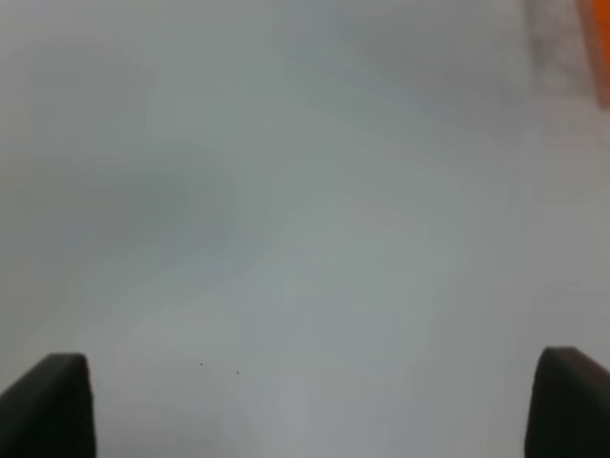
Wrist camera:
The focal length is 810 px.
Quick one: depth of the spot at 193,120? about 16.5in
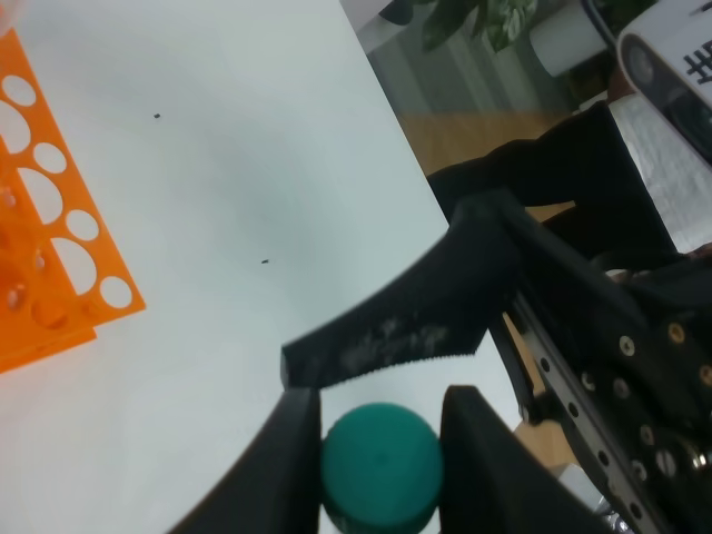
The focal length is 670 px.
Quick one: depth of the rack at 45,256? about 13.0in
